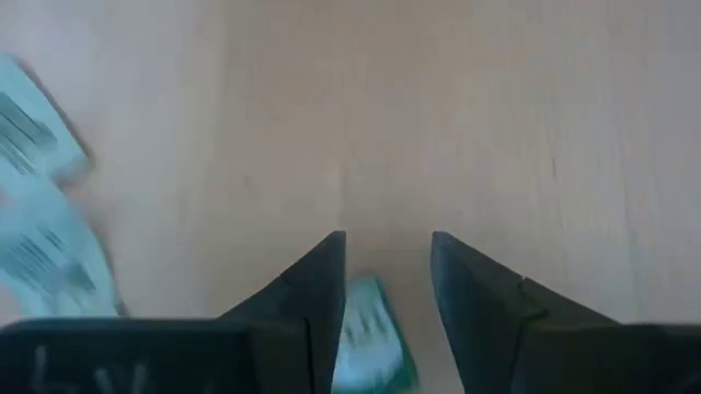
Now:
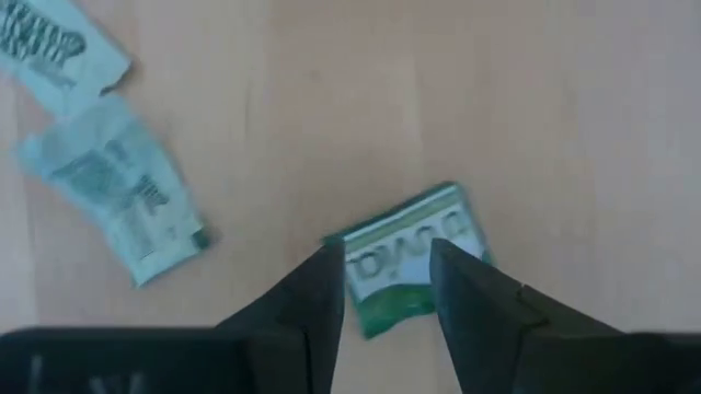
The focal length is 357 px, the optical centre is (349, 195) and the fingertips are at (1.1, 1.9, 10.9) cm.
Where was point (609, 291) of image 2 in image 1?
out of view
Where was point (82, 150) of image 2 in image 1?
[20, 230]
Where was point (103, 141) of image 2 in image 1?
[40, 228]
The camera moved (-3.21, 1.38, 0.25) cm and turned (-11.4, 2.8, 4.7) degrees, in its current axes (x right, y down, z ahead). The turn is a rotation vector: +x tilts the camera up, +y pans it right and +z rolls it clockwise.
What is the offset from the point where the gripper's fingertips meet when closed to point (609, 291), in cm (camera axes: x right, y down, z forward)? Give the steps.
Same point in image 1: out of view, so can't triangulate
Depth by eye ≈ 12.0 cm
Right of the camera ≈ 8.9 cm
Down from the camera ≈ 3.3 cm
Offset = (right, down, depth) - fingertips = (8.9, 3.3, 12.0) - (1.1, 1.9, 10.9) = (7.8, 1.4, 1.1) cm
Between the fingers? no
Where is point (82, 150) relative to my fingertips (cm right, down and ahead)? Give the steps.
Same point in image 1: (20, 230)
Lens distortion: small
With the camera's turn undone = (20, 230) rotated by (11.4, -2.8, -4.7) degrees = (-10, 188)
Parallax in x = -10 - 82 = -92 px
Pixels from centre = -10 - 349 = -359 px
Depth = (focal length · move right - pixels from centre · move ahead) / parallax = (357 · (-3.21) - (-359) · 0.25) / (-92) = (-1145.97 - (-89.75)) / (-92) = -1056.22 / (-92) = 11.5 cm
Right of the camera = (x - centre x) · depth / focal length = (82 - 349) · 11.5 / 357 = -8.6 cm
Down from the camera = (y - centre y) · depth / focal length = (150 - 195) · 11.5 / 357 = -1.4 cm
Offset = (right, down, depth) - fingertips = (-8.6, -1.4, 11.5) - (1.1, 1.9, 10.9) = (-9.7, -3.3, 0.6) cm
Between the fingers? no
